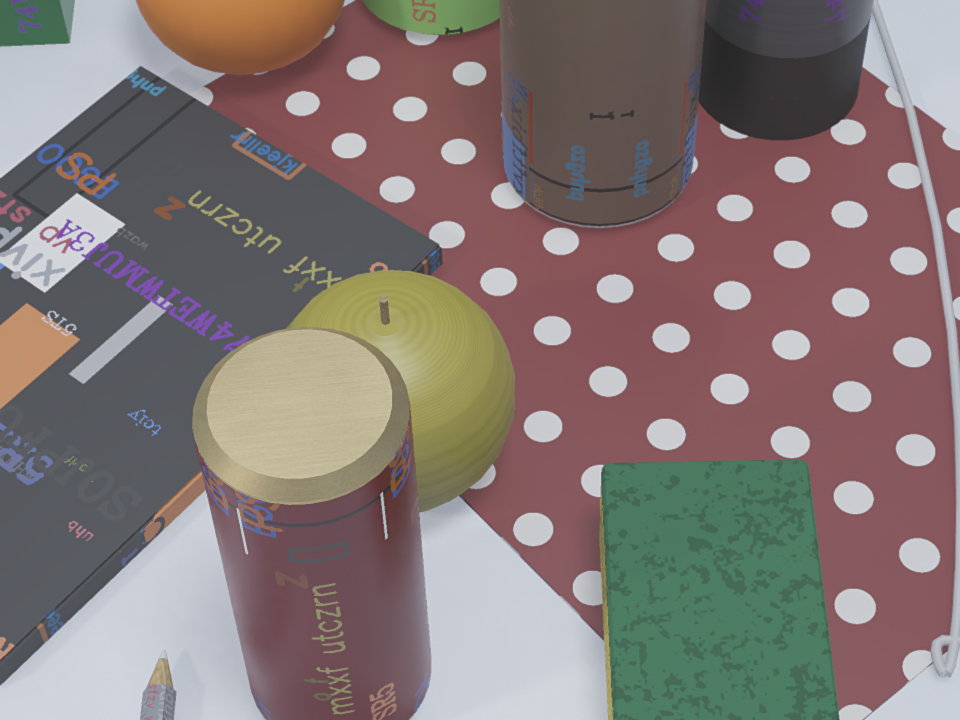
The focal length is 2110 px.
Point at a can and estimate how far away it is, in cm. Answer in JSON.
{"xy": [318, 524], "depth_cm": 50.5}
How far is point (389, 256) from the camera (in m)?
0.700
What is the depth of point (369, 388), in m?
0.512
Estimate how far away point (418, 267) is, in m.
0.698
